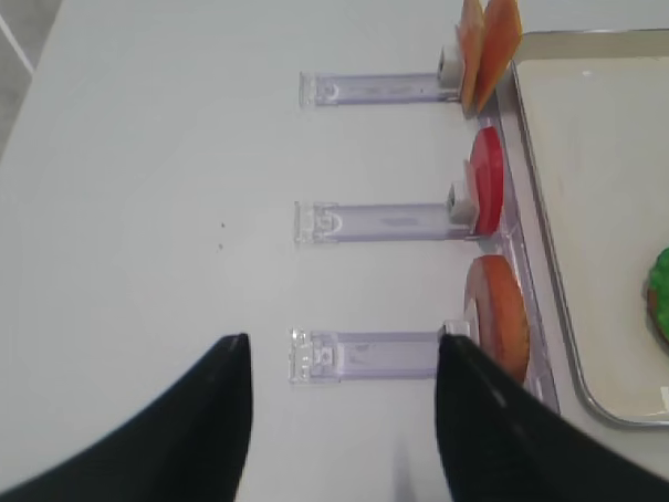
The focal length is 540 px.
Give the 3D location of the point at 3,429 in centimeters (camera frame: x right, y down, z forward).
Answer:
(-23.0, 12.4, 38.8)

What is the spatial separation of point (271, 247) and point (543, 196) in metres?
0.231

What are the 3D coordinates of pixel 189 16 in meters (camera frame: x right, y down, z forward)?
(-0.157, -0.255, 0.584)

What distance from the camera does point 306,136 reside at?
49.9 centimetres

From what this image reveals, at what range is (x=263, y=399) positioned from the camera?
0.390 metres

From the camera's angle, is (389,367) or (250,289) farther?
(250,289)

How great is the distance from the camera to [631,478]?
0.067 m

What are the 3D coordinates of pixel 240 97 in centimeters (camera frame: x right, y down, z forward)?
(-9.1, -14.9, 52.4)

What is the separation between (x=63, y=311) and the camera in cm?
42.8

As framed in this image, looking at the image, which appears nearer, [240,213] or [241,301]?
[241,301]

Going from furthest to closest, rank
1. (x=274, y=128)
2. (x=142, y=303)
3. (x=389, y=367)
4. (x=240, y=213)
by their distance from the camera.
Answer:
(x=274, y=128), (x=240, y=213), (x=142, y=303), (x=389, y=367)

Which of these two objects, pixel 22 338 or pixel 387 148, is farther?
pixel 387 148

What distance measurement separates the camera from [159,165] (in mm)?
490

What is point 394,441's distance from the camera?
373 mm

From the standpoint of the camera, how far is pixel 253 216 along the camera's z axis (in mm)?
461

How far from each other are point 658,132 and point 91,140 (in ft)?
1.688

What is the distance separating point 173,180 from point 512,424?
444mm

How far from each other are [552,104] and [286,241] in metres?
0.280

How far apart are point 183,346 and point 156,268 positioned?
0.238 ft

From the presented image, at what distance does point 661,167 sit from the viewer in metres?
0.462

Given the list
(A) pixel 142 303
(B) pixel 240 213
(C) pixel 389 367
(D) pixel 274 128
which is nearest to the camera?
(C) pixel 389 367

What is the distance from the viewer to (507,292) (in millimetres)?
314

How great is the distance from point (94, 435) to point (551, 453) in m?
0.379
